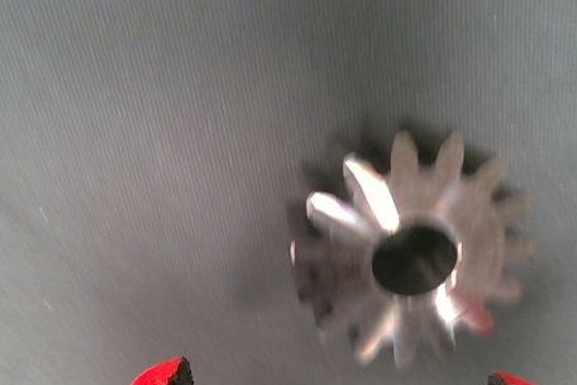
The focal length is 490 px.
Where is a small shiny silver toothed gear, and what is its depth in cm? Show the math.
Location: (406, 260)
Edges: (309, 300), (516, 193)
Size in pixels = √((516 - 309)² + (300 - 193)²) = 233 px
Actual size ≈ 4.9 cm
Depth = focal length · actual size / size in pixels = 490 · 4.9 / 233 = 10.3 cm
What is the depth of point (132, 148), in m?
0.093
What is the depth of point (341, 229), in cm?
10.1
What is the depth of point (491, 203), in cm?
10.1
